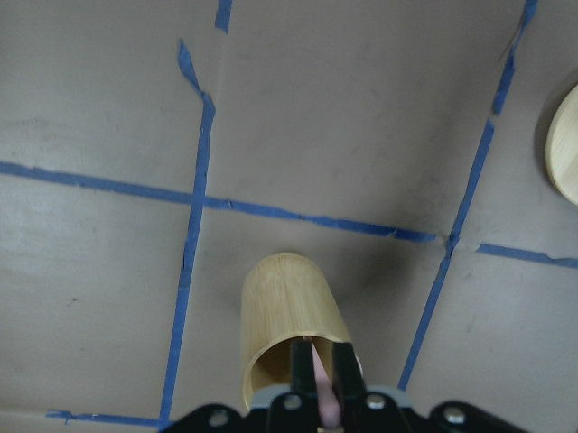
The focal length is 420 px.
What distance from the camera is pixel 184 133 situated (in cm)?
33.5

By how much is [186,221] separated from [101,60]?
14.0 centimetres

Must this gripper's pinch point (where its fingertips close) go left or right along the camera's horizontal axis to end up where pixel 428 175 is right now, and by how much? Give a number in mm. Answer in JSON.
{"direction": "right", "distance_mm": 107}

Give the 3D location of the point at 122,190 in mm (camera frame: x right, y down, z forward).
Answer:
(-142, -19, 344)

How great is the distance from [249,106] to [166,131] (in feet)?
0.23

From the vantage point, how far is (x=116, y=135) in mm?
330

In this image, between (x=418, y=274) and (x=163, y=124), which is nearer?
(x=163, y=124)

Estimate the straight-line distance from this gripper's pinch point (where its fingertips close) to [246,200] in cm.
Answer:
21.6

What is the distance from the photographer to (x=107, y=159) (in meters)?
0.34

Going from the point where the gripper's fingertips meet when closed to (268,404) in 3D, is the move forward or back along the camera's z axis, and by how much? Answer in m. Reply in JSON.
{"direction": "back", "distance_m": 0.040}

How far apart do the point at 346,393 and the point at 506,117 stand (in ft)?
1.05

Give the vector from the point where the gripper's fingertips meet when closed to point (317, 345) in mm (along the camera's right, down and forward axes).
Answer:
(5, 31, 126)

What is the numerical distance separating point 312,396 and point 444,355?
36.0cm

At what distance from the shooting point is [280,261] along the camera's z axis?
0.36m

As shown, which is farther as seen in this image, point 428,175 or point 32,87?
point 428,175

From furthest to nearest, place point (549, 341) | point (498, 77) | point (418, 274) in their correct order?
point (549, 341) > point (418, 274) > point (498, 77)

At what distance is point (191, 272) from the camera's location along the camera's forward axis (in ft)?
1.22

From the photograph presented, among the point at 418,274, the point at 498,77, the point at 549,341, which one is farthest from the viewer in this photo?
the point at 549,341

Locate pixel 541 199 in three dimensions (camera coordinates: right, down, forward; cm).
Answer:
(22.9, -1.3, 38.7)

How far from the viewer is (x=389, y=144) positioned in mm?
355

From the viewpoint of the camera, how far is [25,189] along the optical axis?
33.5 centimetres

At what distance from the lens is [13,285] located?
1.178 feet

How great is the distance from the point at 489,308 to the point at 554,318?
76mm

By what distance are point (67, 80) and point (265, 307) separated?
22.5 cm

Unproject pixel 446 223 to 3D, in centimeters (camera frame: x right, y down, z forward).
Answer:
(14.0, 0.9, 38.4)

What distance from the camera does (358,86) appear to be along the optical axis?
0.34m

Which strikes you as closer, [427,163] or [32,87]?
[32,87]
